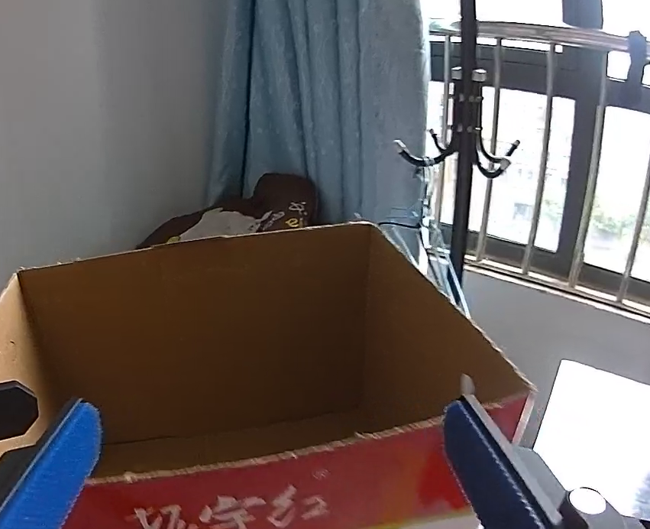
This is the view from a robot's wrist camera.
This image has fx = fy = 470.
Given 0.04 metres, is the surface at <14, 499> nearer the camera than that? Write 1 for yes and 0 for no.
0
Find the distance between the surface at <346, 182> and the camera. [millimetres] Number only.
1055
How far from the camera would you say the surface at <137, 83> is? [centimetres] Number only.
102.6
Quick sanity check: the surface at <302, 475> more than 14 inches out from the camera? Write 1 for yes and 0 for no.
0
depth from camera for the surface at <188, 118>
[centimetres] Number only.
118.3
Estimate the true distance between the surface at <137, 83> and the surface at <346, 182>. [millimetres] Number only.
564
